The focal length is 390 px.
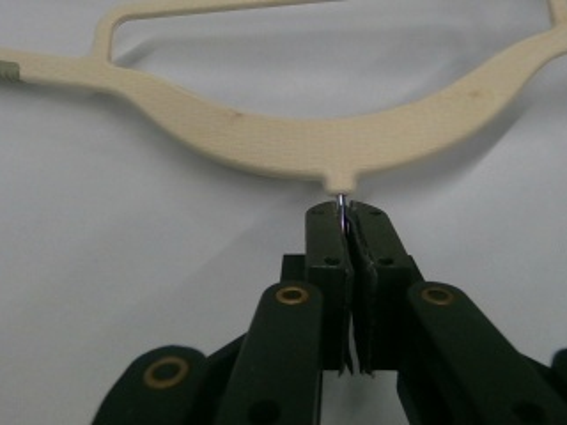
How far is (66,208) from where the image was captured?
0.394 feet

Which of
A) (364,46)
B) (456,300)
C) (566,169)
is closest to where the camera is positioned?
(456,300)

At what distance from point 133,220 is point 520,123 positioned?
0.442 ft

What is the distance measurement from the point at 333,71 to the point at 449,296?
103 millimetres

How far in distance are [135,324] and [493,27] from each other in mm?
172

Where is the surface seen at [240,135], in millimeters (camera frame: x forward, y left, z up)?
(103, 11, 20)

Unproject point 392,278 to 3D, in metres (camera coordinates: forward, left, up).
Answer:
(0.071, -0.020, -0.012)

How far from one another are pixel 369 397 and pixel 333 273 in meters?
0.03

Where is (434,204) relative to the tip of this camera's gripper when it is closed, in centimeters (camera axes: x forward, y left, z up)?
(0.6, -3.2, 1.0)

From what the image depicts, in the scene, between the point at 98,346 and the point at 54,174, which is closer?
the point at 98,346

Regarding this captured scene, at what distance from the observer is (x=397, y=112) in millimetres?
102

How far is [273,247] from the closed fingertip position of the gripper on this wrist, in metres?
0.02

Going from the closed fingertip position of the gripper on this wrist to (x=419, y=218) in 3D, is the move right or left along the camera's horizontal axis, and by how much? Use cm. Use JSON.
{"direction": "right", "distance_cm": 2.6}

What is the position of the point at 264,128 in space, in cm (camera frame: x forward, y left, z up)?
(10.3, 0.5, 2.2)

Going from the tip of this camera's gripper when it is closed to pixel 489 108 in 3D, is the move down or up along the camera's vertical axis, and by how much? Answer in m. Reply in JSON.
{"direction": "up", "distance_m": 0.035}

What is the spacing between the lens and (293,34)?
0.15 metres

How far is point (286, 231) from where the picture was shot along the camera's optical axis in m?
0.11

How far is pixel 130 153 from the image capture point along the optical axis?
0.13m

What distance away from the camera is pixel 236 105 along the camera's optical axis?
136 millimetres

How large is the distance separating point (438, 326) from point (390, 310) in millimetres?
13

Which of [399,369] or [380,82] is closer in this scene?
[399,369]

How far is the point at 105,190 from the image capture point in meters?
0.12

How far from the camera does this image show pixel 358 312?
78 millimetres

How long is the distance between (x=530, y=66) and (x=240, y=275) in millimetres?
100

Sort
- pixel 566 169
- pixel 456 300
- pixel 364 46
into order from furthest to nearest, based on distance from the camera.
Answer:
1. pixel 364 46
2. pixel 566 169
3. pixel 456 300

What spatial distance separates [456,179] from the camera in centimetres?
12.3

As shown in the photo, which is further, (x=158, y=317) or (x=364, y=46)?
(x=364, y=46)
